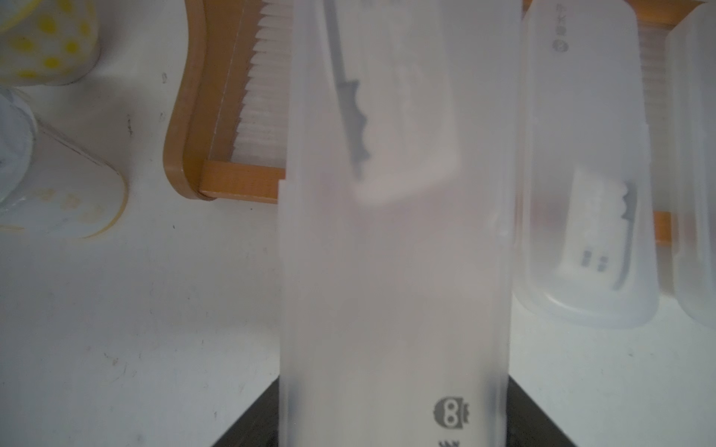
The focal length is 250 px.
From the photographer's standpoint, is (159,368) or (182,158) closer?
(182,158)

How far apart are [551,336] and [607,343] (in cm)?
4.0

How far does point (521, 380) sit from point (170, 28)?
1.137 feet

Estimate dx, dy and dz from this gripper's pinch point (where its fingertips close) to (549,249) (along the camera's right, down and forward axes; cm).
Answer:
(10.0, -4.4, 5.0)

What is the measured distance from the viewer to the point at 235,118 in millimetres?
173

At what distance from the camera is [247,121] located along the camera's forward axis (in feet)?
0.579

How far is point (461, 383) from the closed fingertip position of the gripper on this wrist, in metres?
0.040

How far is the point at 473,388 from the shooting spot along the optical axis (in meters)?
0.066

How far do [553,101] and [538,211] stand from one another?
0.236ft

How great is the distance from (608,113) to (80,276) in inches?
14.14

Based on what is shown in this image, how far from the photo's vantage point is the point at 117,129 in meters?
0.178

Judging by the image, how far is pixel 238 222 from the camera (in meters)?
0.173

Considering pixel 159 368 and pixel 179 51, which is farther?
pixel 179 51

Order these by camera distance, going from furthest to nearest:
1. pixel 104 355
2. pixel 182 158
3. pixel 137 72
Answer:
pixel 137 72, pixel 104 355, pixel 182 158

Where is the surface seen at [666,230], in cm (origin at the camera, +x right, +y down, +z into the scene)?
(18.7, -0.5, 16.1)

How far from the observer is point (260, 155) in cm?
17.3

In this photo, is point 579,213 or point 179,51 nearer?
point 579,213

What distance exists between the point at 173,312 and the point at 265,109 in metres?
0.142

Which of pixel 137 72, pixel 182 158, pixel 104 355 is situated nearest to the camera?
pixel 182 158

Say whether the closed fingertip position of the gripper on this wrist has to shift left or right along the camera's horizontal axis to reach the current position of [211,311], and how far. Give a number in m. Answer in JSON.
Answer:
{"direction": "left", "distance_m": 0.107}

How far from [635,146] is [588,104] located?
0.039 metres

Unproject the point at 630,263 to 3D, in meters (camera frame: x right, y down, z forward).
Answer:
(0.146, 0.014, 0.143)

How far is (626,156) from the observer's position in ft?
0.521

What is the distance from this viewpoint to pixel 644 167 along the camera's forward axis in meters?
0.159

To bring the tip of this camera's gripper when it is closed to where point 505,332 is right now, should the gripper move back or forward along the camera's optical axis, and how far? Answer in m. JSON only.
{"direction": "forward", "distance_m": 0.069}

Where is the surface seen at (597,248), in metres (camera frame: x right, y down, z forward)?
(0.127, 0.006, 0.144)

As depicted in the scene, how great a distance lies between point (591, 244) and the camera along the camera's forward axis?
14.4cm
